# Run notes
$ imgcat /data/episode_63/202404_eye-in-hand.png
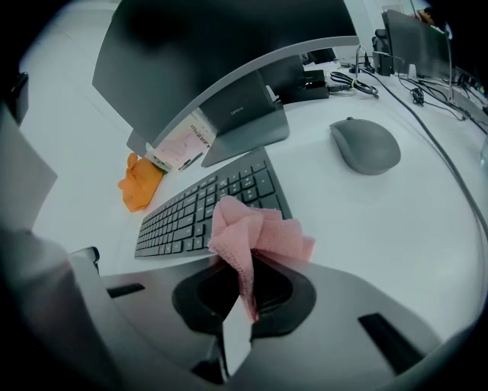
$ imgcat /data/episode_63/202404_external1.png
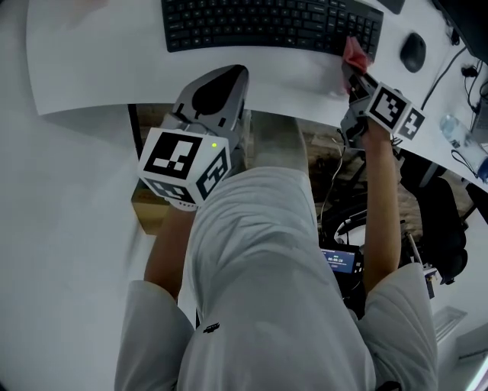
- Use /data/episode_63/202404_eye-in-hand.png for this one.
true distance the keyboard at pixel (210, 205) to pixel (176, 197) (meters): 0.128
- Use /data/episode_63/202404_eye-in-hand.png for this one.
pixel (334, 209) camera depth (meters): 0.094
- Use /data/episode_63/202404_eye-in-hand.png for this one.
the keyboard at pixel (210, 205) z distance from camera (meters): 0.153
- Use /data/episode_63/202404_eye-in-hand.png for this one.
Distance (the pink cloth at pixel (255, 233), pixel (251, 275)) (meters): 0.035
